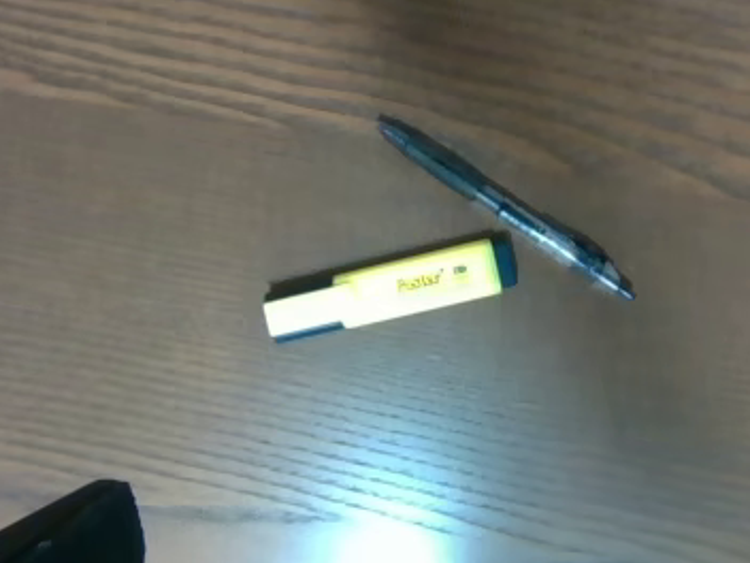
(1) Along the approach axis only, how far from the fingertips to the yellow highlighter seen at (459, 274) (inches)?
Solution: 8.5 in
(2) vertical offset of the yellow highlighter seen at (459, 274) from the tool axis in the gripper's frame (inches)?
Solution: 2.6 in down
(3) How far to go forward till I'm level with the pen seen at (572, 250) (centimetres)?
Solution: 22.5 cm
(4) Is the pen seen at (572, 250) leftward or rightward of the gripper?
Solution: Right
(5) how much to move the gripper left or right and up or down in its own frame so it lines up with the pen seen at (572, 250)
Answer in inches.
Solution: 2.2 in right, then 2.3 in down
